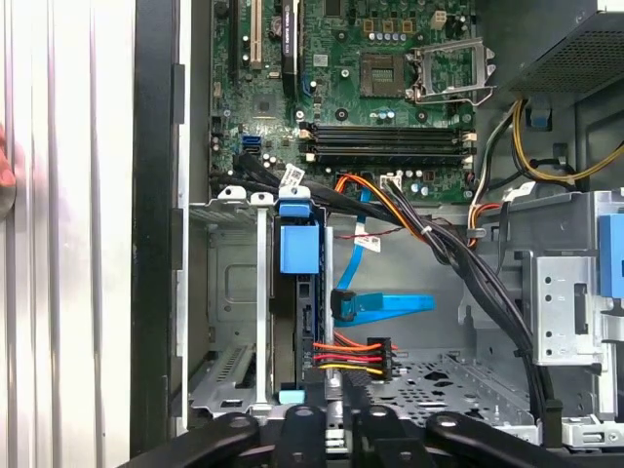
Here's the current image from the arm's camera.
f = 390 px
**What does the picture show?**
A gripper reaches over an open computer case with a green circuit board, bundled cables, blue plastic parts and metal brackets inside.

**Would the motherboard at <371, 88> be farther from the viewpoint than the point at <193, 365>?**
yep

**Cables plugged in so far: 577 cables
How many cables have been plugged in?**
577 cables

**Find the depth of the point at <617, 122>. (Unit: mm)**
335

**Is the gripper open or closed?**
It looks closed

**distance from camera to the point at <283, 122> in mm?**
353

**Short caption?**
Inside an open desktop computer

